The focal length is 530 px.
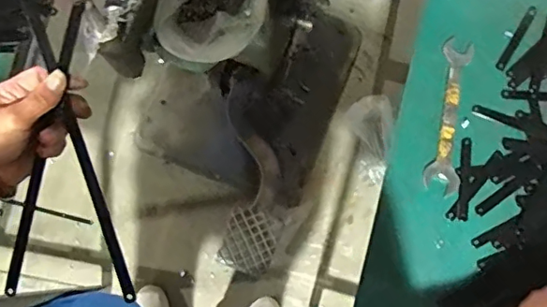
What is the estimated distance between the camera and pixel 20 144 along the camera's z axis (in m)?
0.473

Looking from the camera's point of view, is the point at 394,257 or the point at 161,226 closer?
the point at 394,257

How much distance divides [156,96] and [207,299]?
1.873 feet

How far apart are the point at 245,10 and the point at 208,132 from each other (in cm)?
86.2

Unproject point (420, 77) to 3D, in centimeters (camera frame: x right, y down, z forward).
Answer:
(18.7, -9.7, 68.0)

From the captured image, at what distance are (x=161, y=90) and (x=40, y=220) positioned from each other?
0.529 meters

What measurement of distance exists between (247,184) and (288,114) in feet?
0.770

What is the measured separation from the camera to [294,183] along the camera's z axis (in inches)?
59.17

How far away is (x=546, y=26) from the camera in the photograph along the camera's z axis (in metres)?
0.702

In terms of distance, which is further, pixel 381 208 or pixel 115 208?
pixel 115 208

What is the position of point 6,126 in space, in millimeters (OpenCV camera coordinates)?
(-233, -23, 460)

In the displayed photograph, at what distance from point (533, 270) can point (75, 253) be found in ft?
4.164

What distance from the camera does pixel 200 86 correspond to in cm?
142.4

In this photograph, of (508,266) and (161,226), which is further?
(161,226)

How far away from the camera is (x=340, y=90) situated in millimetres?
1549

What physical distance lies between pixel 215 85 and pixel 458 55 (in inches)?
32.57

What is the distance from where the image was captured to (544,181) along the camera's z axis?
65.6cm

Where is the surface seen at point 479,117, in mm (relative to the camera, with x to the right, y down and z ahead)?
(259, -46, 674)

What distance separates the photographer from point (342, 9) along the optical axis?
1612mm

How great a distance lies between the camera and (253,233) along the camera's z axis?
135.0 centimetres

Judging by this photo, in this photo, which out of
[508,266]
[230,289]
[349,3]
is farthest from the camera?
[349,3]

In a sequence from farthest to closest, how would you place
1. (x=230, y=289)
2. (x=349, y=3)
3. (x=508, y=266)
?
(x=349, y=3) > (x=230, y=289) > (x=508, y=266)

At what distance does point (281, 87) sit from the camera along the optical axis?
53.07 inches
